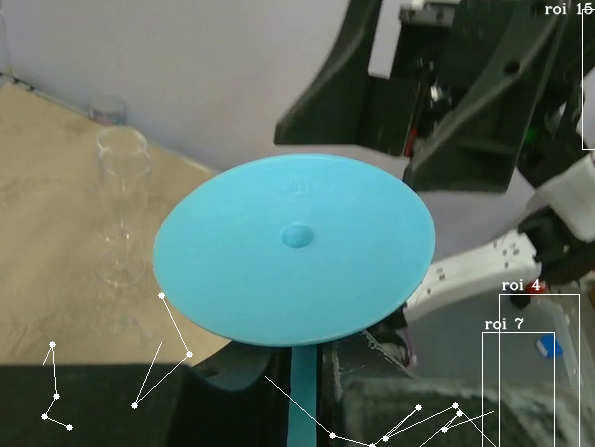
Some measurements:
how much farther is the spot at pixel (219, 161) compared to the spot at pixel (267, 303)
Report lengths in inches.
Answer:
~30.4 in.
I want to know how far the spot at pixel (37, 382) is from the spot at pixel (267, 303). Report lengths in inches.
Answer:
~2.2 in.
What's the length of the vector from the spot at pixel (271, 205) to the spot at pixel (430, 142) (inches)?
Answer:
~3.7 in.
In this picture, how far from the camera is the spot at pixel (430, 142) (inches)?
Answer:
~6.9 in.
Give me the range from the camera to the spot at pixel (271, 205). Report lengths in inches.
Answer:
~4.5 in.
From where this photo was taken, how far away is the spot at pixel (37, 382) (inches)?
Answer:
~1.4 in.
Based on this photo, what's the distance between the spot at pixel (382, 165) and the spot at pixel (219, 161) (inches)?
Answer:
~13.5 in.
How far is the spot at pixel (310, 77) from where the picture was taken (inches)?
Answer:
~26.9 in.
